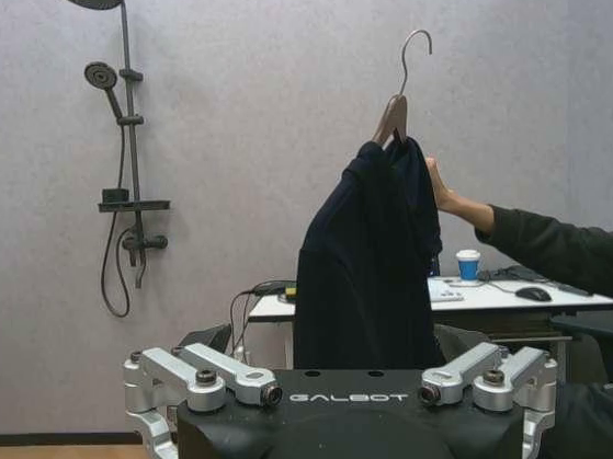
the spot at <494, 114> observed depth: 175 cm
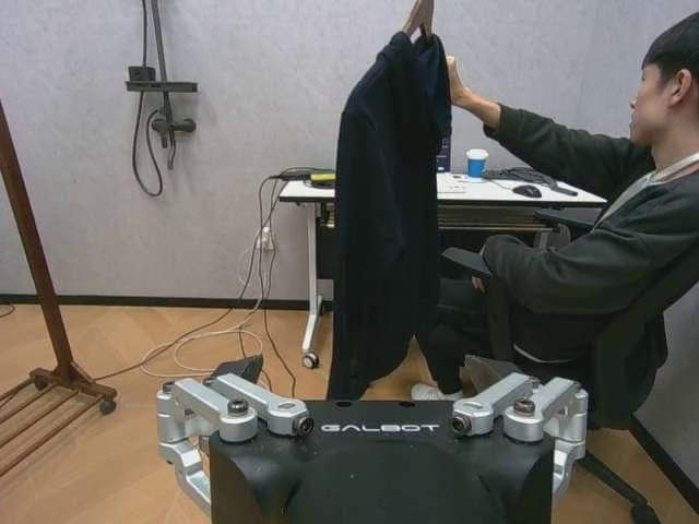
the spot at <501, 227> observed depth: 161 cm
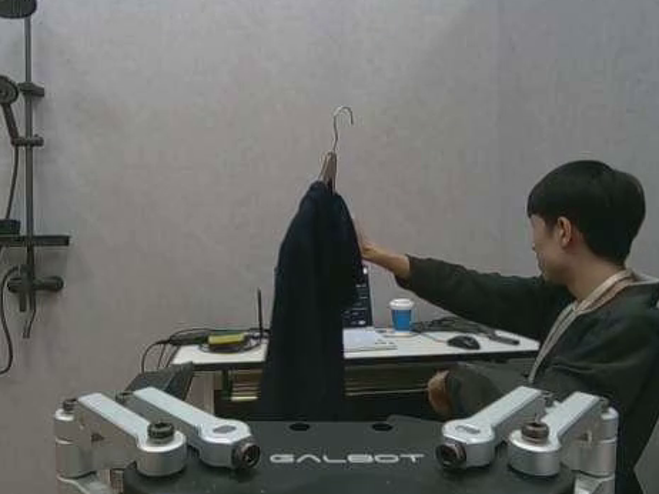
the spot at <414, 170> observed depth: 224 cm
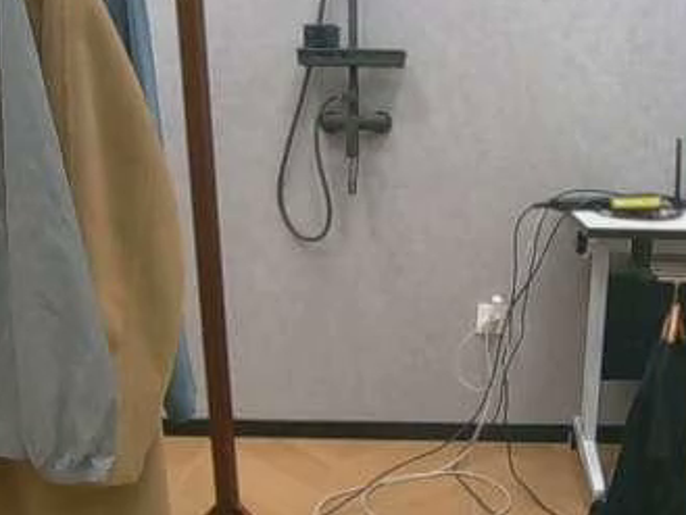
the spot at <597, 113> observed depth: 225 cm
